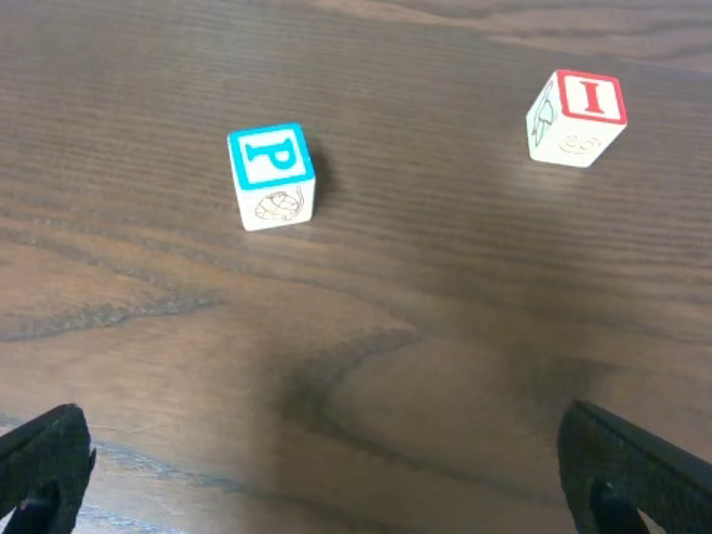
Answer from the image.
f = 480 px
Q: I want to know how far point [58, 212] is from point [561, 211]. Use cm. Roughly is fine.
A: 22 cm
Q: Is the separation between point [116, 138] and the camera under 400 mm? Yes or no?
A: yes
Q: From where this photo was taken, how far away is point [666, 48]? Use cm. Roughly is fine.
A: 29 cm
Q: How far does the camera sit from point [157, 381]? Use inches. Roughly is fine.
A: 7 in
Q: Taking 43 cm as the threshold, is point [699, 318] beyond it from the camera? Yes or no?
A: no
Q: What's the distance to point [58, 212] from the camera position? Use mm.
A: 194 mm
